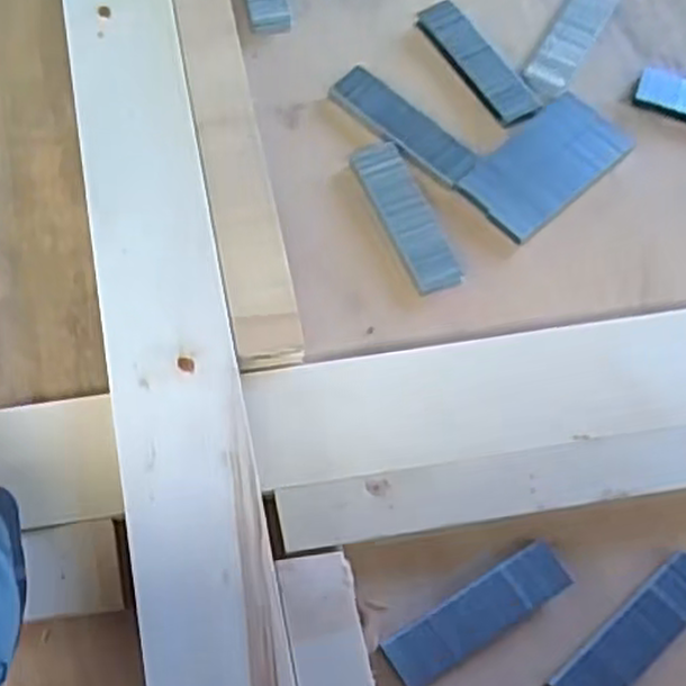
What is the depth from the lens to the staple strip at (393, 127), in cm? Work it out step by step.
Opposite edges: (341, 79), (465, 174)
Real span across the line of sight: about 10.3 cm
Apparent span = sqrt((465 - 341)^2 + (174 - 79)^2) = 156 px
Focal length: about 820 px
Distance from the camera = focal length * real span / apparent span = 820 * 10.3 / 156 = 54.1 cm
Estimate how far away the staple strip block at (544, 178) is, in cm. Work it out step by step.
Opposite edges: (486, 217), (603, 117)
Real span across the line of sight: about 9.9 cm
Apparent span = sqrt((603 - 486)^2 + (217 - 117)^2) = 154 px
Distance from the camera = focal length * real span / apparent span = 820 * 9.9 / 154 = 52.7 cm
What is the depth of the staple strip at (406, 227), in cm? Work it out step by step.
Opposite edges: (368, 145), (446, 290)
Real span across the line of sight: about 10.3 cm
Apparent span = sqrt((446 - 368)^2 + (290 - 145)^2) = 165 px
Distance from the camera = focal length * real span / apparent span = 820 * 10.3 / 165 = 51.2 cm
